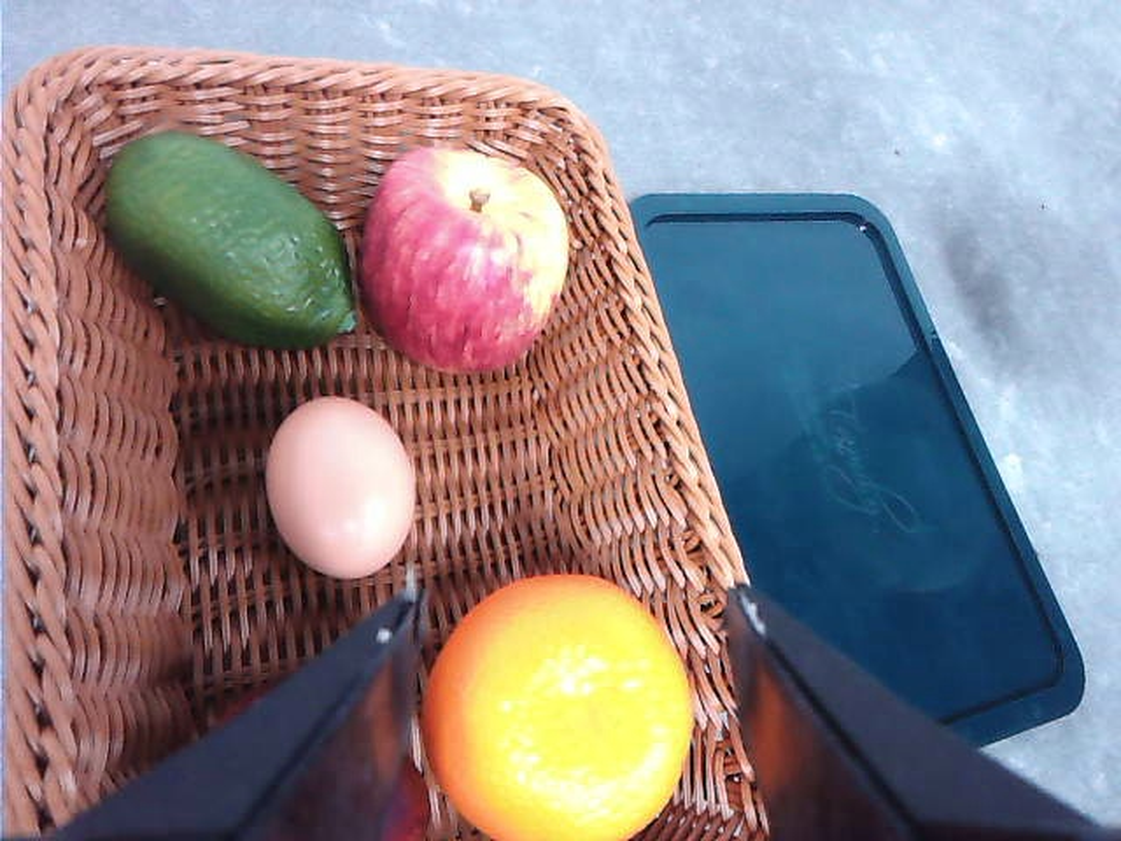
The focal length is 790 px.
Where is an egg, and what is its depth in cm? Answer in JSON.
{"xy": [338, 487], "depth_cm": 23.8}
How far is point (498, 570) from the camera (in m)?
0.287
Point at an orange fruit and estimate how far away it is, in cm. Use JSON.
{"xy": [557, 710], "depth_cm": 21.2}
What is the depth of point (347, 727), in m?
0.091
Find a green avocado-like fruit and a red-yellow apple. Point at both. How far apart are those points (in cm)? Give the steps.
Green avocado-like fruit: at (228, 235), depth ≈ 24.6 cm
Red-yellow apple: at (465, 254), depth ≈ 25.1 cm
Gap across the image ≈ 7.2 cm
Depth gap = 25.1 - 24.6 = 0.5 cm
Distance = √(gap across the image² + depth gap²) = √(7.2² + 0.5²) = 7.2 cm
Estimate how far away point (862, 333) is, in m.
0.405
